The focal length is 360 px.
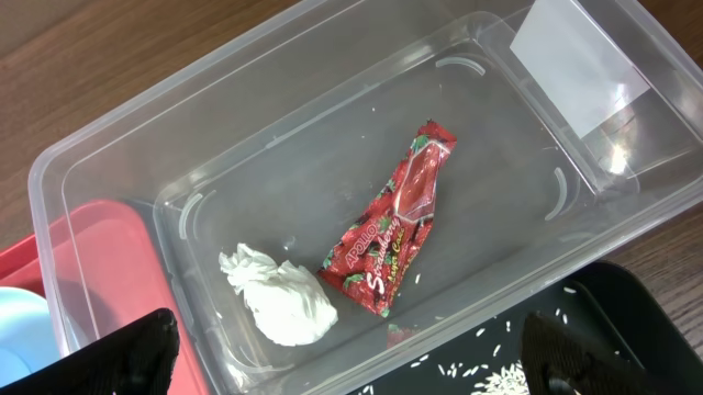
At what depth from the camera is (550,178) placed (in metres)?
0.250

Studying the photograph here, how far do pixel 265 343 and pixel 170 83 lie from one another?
0.591ft

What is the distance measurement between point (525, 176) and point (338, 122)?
0.474 feet

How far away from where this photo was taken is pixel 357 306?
0.812 ft

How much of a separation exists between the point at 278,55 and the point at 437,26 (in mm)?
137

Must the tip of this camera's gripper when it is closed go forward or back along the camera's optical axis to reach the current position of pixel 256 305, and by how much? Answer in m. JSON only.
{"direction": "forward", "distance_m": 0.122}

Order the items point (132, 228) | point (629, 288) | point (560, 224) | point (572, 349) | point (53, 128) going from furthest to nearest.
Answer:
point (53, 128) → point (132, 228) → point (560, 224) → point (629, 288) → point (572, 349)

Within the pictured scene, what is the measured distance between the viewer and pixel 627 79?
182mm

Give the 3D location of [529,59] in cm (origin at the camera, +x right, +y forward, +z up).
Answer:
(12.2, 23.8, 9.2)

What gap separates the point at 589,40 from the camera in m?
0.190

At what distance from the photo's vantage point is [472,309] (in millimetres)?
150

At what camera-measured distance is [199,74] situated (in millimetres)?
201

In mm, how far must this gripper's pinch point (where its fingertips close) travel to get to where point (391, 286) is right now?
152

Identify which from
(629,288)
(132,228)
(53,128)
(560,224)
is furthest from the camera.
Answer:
(53,128)

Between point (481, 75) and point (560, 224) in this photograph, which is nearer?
point (560, 224)

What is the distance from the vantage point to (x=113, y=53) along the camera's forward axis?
0.343m

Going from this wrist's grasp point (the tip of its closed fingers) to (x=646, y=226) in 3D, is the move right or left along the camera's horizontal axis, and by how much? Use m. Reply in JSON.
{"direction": "right", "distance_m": 0.125}

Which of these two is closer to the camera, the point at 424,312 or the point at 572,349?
the point at 572,349

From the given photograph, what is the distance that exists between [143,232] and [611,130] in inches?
12.78

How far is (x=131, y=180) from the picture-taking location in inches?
9.71

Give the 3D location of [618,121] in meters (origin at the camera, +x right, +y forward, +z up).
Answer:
(0.154, 0.201, 0.043)

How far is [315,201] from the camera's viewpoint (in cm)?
27.2

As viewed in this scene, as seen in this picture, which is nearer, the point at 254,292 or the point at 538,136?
the point at 254,292

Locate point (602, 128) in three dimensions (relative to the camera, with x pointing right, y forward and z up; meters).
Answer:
(0.155, 0.215, 0.041)

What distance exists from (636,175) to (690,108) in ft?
0.231

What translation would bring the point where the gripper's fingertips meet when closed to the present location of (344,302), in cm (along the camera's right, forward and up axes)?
(-0.3, 15.5, -3.9)

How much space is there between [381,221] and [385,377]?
104mm
